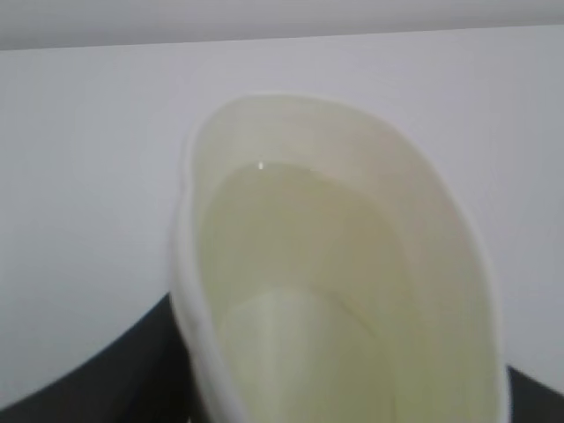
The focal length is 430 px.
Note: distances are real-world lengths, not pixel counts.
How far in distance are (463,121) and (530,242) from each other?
0.321 feet

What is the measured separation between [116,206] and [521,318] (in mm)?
173

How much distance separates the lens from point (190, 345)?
0.095 meters

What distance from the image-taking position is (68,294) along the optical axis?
0.163m

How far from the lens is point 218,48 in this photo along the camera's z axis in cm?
32.4

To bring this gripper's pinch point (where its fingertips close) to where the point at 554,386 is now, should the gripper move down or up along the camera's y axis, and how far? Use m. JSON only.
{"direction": "down", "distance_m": 0.032}

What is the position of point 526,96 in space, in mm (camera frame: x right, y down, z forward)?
(164, -67, 293)

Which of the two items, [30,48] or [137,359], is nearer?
[137,359]

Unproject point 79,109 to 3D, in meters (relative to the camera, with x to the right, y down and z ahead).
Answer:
(-0.118, -0.051, 0.255)

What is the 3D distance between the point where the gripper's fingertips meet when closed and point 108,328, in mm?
73

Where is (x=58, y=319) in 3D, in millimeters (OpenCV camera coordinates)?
(-79, 43, 155)

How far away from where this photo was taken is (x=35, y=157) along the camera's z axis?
22.0 centimetres

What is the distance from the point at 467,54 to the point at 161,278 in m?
0.291

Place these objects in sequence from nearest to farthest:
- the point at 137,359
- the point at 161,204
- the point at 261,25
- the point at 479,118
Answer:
the point at 137,359, the point at 161,204, the point at 479,118, the point at 261,25

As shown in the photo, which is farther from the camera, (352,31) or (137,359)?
(352,31)

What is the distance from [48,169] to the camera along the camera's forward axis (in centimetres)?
21.4

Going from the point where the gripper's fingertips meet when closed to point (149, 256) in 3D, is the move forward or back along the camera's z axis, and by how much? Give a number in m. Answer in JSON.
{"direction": "forward", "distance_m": 0.057}

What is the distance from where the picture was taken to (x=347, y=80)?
29.7 cm

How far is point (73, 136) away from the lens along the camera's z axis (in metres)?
0.235

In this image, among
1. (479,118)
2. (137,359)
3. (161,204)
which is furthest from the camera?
(479,118)

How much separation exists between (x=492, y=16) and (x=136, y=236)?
383mm

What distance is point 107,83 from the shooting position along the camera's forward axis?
0.278 meters

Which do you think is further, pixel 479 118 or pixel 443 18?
pixel 443 18

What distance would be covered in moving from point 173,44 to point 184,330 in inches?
10.95

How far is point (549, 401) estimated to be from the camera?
0.065 m

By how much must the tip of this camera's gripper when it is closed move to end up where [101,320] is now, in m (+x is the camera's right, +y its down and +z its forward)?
(-0.067, 0.012, 0.035)

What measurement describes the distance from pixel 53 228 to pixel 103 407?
143mm
